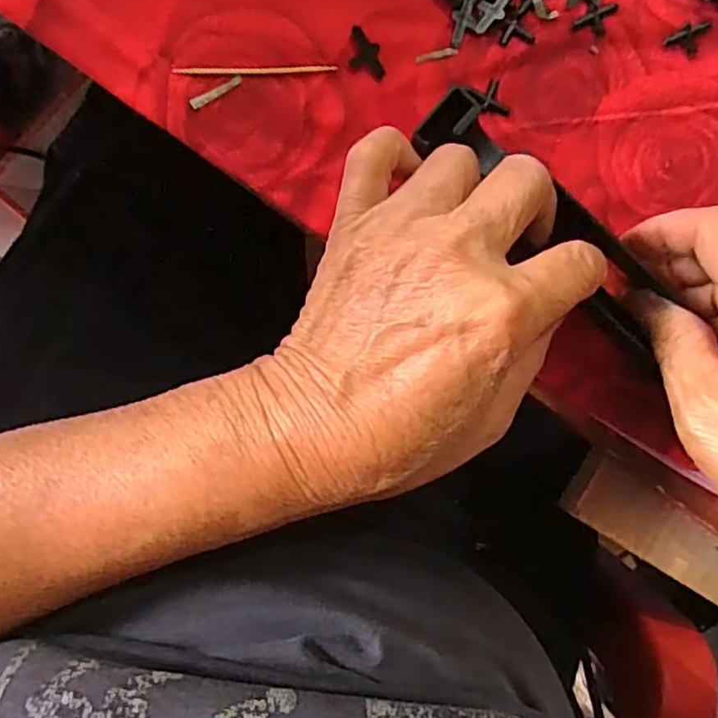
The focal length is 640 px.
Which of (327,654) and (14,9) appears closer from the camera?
(327,654)

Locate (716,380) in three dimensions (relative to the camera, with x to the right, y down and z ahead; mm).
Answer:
(123, 7, 222)

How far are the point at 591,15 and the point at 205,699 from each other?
0.292 meters

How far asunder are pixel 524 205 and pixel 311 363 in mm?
88

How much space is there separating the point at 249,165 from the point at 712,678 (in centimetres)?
33.4

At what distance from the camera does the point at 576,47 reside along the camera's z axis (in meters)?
0.273

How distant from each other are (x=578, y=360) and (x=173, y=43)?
0.212 metres

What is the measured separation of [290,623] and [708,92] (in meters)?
0.277

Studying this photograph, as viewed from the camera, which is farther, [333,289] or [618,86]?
[618,86]

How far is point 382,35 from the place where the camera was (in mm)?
260

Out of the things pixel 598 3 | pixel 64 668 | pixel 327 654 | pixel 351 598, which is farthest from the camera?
pixel 598 3

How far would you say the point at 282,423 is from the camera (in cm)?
20.2

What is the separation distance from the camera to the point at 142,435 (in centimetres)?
20.0

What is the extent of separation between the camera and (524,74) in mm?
271

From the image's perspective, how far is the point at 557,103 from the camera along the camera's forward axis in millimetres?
275

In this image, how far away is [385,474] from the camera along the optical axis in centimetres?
20.7

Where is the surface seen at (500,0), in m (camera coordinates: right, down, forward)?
(0.058, -0.146, 0.266)

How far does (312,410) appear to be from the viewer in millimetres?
203

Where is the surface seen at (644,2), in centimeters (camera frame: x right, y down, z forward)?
(12.0, -15.0, 27.5)

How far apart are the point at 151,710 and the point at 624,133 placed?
279 millimetres

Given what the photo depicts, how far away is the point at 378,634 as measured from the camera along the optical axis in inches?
8.63

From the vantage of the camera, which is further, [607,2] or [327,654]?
[607,2]

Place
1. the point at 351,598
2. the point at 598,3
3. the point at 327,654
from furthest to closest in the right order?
the point at 598,3 > the point at 351,598 > the point at 327,654
